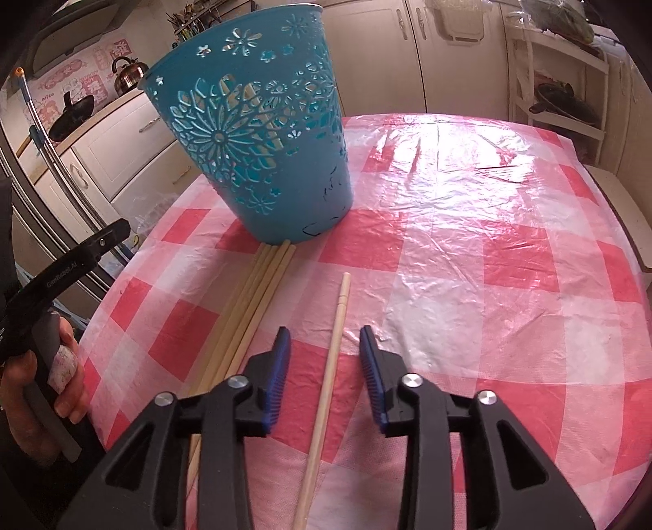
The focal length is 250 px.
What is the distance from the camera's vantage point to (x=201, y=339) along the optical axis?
15.6 cm

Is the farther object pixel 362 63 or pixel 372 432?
pixel 362 63

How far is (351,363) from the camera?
0.12 m

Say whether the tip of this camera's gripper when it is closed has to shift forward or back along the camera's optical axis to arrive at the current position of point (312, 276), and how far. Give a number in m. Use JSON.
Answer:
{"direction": "forward", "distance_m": 0.037}

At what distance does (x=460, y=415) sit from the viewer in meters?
0.06

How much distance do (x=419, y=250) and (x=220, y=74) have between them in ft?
0.51

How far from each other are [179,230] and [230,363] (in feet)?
0.65

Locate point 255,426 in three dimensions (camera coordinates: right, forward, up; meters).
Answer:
(-0.021, 0.064, -0.046)

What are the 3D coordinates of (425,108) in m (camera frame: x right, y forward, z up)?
(0.420, 0.826, 0.692)

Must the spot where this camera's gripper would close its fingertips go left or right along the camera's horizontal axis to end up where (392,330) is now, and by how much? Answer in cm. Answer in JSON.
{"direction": "right", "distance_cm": 3.4}

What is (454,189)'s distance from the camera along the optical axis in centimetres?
18.0

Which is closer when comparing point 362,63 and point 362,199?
point 362,199

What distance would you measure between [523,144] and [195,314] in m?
0.37

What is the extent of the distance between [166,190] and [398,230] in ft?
4.00

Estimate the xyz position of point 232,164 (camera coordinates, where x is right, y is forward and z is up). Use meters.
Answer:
(-0.055, 0.130, 0.064)

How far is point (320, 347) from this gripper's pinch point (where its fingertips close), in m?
0.007

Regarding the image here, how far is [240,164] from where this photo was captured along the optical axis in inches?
5.10

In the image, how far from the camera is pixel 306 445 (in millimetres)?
100

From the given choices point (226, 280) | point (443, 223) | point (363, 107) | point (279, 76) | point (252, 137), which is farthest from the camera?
point (363, 107)

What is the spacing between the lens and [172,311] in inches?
7.13

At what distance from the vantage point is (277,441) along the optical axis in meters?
0.10

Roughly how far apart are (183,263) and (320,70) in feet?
0.67

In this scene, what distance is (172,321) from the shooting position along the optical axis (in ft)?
0.57

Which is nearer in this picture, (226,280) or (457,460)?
(457,460)

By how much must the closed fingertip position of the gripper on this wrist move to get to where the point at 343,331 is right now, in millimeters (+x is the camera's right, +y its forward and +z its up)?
(9, 7, 4)

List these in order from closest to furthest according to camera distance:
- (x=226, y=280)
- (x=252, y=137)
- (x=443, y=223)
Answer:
(x=252, y=137) < (x=443, y=223) < (x=226, y=280)

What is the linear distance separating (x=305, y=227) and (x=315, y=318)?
69 millimetres
